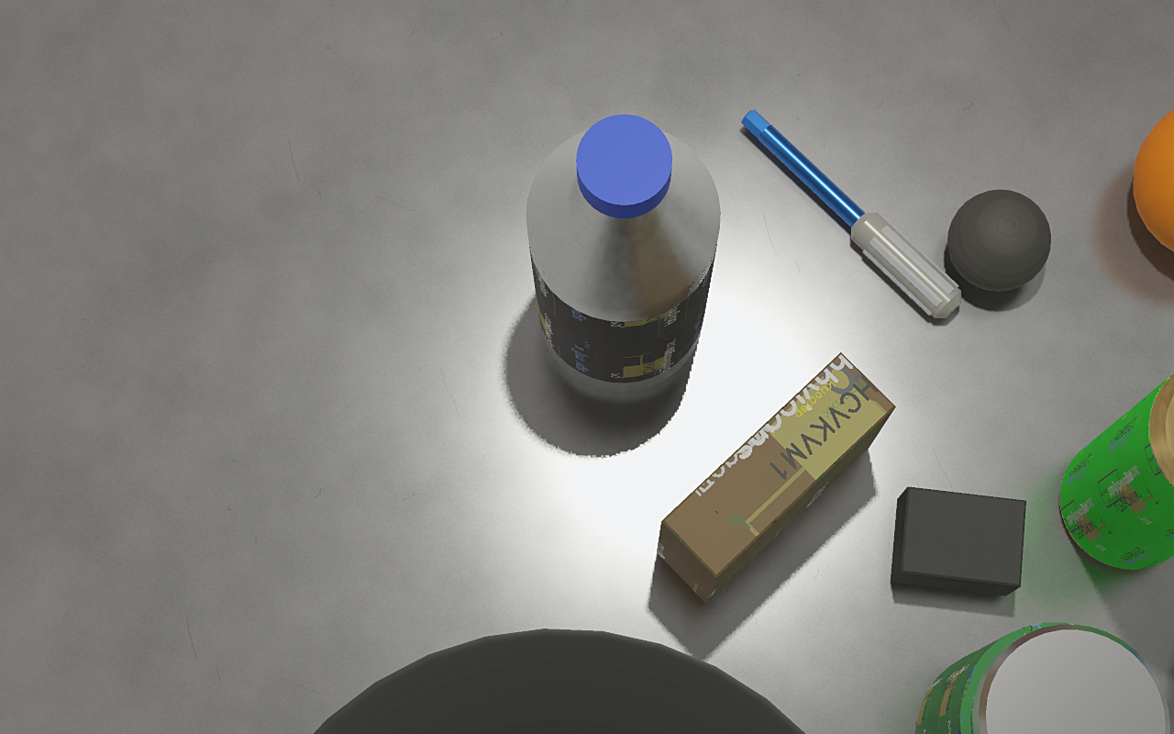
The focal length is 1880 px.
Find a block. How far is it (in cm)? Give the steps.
Location: (958, 541)
Edge pixels: (895, 533), (1022, 548)
Size in pixels = sqrt((1022 - 895)^2 + (548 - 533)^2) = 128 px
Physical size: about 4.7 cm
Depth = focal length * physical size / size in pixels = 1880 * 4.7 / 128 = 69.0 cm
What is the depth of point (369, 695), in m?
0.696
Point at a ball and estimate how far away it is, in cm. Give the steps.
Location: (999, 239)
Edge pixels: (951, 256), (1048, 223)
Size in pixels = sqrt((1048 - 951)^2 + (256 - 223)^2) = 102 px
Physical size: about 3.9 cm
Depth = focal length * physical size / size in pixels = 1880 * 3.9 / 102 = 71.9 cm
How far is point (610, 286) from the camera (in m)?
0.623
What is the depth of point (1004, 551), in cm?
70.1
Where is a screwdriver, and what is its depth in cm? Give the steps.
Location: (868, 228)
Edge pixels: (746, 114), (953, 309)
Size in pixels = sqrt((953 - 746)^2 + (309 - 114)^2) = 284 px
Physical size: about 11.5 cm
Depth = focal length * physical size / size in pixels = 1880 * 11.5 / 284 = 76.1 cm
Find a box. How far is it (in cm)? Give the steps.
Location: (772, 477)
Edge pixels: (675, 570), (871, 382)
Size in pixels = sqrt((871 - 675)^2 + (570 - 382)^2) = 272 px
Physical size: about 10.4 cm
Depth = focal length * physical size / size in pixels = 1880 * 10.4 / 272 = 71.9 cm
